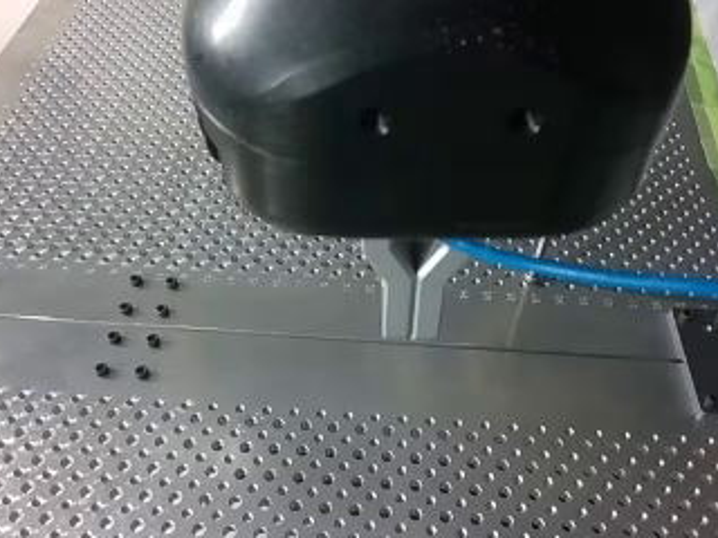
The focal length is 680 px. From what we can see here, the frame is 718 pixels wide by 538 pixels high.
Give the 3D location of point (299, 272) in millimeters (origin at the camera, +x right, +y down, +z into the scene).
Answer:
(-51, 3, 588)

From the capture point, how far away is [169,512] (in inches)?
17.50

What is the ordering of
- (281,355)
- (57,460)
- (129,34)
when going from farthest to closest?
(129,34)
(281,355)
(57,460)

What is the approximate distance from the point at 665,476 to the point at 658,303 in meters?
0.160

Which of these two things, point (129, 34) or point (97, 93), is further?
point (129, 34)

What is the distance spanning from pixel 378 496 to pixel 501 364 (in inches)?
5.75

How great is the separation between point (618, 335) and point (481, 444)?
15.8 centimetres

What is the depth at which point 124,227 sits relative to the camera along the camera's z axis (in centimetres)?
62.1

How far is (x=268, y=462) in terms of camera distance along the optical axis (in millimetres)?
469

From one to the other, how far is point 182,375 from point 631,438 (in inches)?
13.10

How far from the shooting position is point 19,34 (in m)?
0.836

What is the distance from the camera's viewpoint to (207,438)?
0.481m

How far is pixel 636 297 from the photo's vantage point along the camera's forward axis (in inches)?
22.71

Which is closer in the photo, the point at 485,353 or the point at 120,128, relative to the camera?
the point at 485,353

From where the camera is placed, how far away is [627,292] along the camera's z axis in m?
0.579

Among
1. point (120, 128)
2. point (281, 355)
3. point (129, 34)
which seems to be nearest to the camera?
point (281, 355)

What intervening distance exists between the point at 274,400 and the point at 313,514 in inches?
3.64

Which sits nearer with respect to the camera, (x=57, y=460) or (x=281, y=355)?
(x=57, y=460)

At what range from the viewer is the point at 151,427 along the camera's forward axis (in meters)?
0.488

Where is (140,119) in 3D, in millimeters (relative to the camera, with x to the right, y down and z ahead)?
(-231, -157, 728)

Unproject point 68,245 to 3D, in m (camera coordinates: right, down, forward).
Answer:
(-0.256, -0.021, 0.605)

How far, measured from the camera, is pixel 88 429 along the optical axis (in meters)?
0.484

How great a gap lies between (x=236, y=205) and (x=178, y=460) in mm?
264
